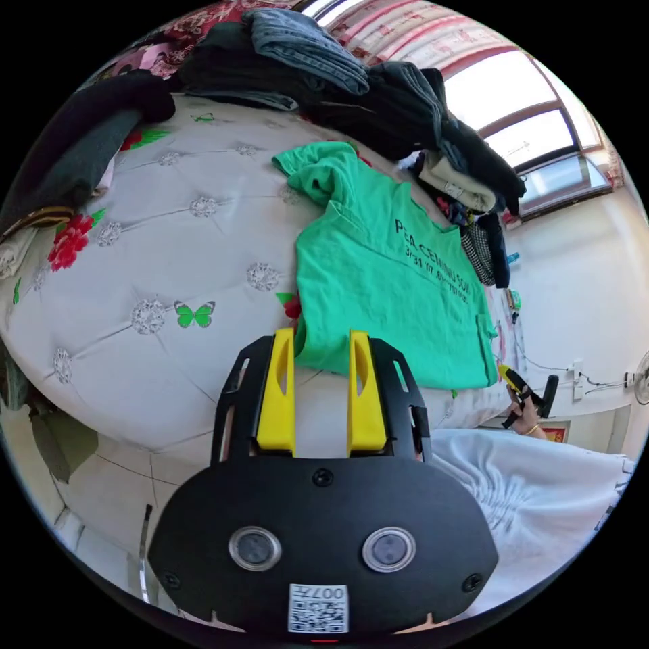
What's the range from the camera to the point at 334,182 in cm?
25.9

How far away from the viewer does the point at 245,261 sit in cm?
23.0

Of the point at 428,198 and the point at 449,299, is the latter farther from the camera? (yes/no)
no

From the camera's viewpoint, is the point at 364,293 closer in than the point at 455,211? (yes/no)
yes

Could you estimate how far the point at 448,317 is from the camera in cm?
45.7

